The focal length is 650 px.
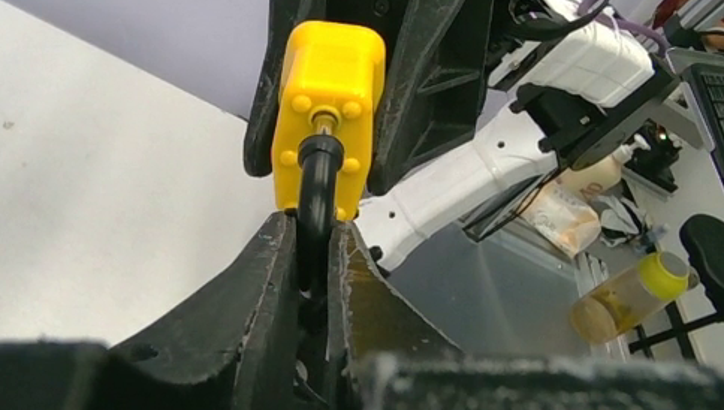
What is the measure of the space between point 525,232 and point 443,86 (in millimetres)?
882

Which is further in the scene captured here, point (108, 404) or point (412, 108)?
point (412, 108)

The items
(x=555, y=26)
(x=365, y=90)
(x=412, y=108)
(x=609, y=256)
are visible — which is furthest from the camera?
(x=609, y=256)

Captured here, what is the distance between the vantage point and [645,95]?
54.1cm

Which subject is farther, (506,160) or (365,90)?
(506,160)

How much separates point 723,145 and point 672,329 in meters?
2.10

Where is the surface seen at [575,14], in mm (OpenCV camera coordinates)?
(143, -128, 431)

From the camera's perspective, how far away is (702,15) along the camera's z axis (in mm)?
719

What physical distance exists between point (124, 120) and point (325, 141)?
66.8 cm

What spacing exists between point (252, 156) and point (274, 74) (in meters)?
0.03

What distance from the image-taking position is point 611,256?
2.71 metres

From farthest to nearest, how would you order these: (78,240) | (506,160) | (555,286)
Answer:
(555,286), (78,240), (506,160)

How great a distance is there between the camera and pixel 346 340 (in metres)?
0.08

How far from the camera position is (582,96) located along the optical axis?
0.56 m

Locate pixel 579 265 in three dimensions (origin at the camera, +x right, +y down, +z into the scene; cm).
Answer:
(35.7, 9.8, 108.8)

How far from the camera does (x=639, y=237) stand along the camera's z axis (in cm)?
289.1

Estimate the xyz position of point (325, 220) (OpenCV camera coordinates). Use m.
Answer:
(-0.008, 0.003, 0.138)

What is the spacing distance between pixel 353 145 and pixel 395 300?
0.218ft

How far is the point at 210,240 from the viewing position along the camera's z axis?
718mm

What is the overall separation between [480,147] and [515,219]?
49.9cm

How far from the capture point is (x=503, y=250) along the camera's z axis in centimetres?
100.9

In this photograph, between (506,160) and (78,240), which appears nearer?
(506,160)

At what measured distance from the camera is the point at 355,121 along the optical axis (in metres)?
0.15
